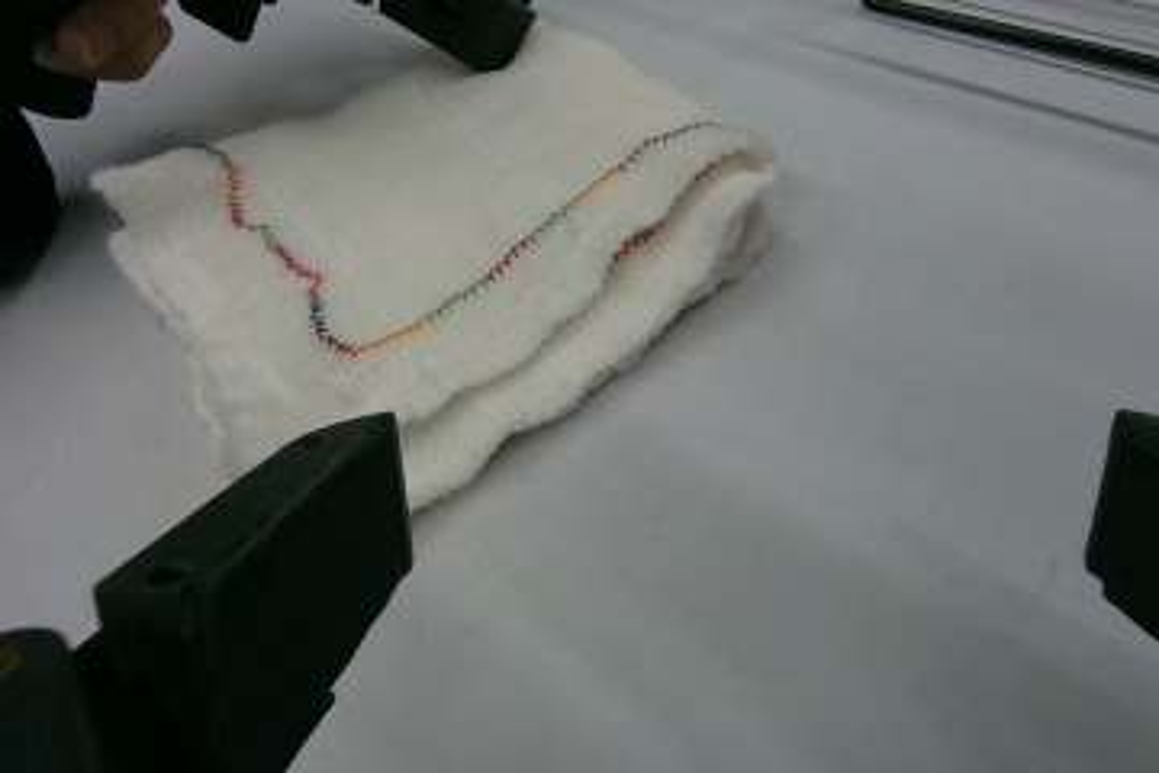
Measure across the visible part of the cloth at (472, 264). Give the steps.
Real size ≈ 14.7 cm
Edge pixels: (193, 363), (772, 158)
Apparent size = √((772 − 193)² + (363 − 158)²) = 614 px
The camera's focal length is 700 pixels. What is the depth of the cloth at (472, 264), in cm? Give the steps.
Distance = focal length × real size / apparent size = 700 × 14.7 / 614 = 16.8 cm
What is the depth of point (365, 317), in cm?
16.5
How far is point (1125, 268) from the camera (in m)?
0.155
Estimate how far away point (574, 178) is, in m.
0.177
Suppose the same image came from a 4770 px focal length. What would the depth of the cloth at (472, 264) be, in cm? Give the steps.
Distance = focal length × real size / apparent size = 4770 × 14.7 / 614 = 114.2 cm
